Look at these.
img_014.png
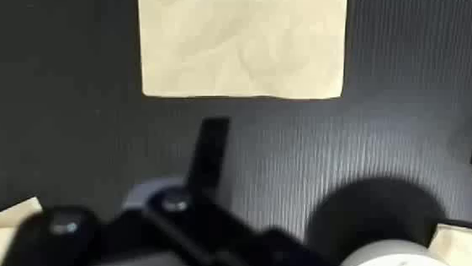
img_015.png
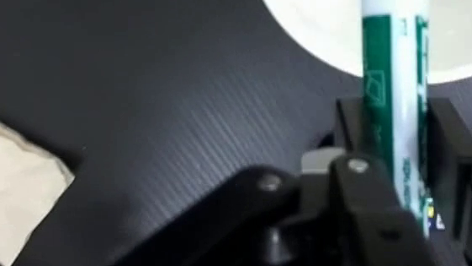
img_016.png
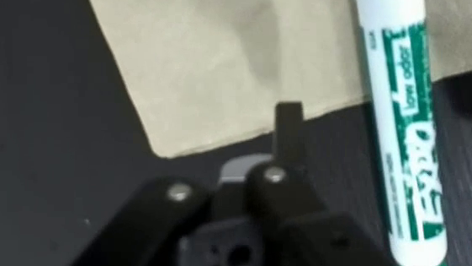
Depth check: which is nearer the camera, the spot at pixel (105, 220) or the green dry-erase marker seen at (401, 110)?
the green dry-erase marker seen at (401, 110)
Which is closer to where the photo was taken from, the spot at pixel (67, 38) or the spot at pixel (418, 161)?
the spot at pixel (418, 161)
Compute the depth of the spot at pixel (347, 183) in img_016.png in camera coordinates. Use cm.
about 19.5 centimeters
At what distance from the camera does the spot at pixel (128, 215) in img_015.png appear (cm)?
about 41.5 centimeters
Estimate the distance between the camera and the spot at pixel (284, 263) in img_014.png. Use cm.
about 9.3 centimeters
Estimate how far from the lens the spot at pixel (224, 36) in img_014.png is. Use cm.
about 49.6 centimeters
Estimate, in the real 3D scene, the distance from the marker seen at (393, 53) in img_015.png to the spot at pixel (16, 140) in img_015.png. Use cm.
about 29.1 centimeters
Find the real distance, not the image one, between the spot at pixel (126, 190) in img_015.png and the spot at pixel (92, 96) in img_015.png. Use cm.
about 7.2 centimeters
